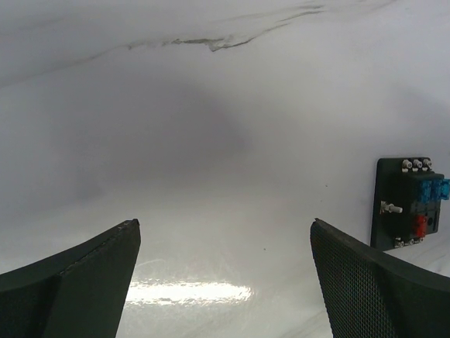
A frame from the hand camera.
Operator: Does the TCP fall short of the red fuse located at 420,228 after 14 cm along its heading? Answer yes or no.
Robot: no
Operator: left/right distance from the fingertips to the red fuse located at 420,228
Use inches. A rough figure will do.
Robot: 7 in right
